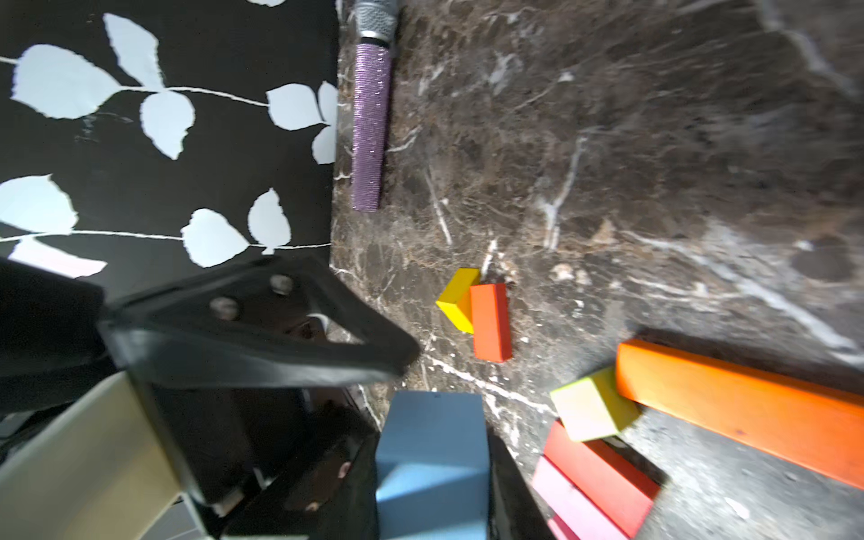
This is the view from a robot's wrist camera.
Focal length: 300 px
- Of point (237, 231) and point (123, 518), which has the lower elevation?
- point (237, 231)
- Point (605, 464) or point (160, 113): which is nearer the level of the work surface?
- point (605, 464)
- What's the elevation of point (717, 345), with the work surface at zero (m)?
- 0.000 meters
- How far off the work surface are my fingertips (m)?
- 0.147 meters
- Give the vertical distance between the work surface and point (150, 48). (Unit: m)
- 0.254 meters
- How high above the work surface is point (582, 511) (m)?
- 0.015 meters
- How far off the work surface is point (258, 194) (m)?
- 0.120 meters
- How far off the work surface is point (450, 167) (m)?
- 0.000 meters
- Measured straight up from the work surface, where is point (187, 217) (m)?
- 0.227 meters
